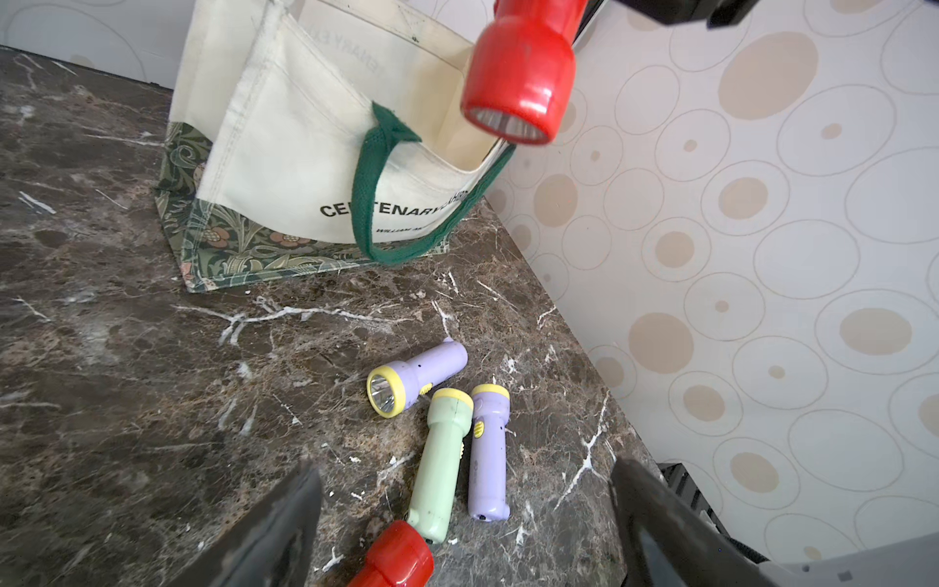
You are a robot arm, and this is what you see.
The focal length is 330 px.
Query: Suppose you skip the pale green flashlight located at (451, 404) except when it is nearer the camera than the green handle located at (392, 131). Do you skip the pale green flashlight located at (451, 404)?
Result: Yes.
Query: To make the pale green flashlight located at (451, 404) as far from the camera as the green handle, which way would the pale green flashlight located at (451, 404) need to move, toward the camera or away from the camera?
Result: Toward the camera.
